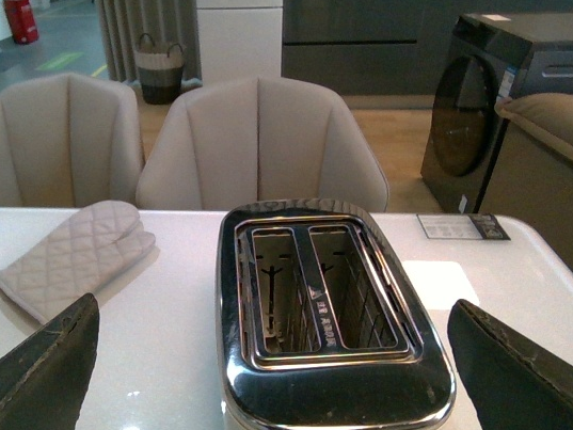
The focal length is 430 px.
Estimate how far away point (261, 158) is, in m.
0.925
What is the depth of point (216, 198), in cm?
92.7
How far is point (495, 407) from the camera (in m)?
0.084
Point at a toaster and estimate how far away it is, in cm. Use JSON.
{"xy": [329, 377], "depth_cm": 26.8}
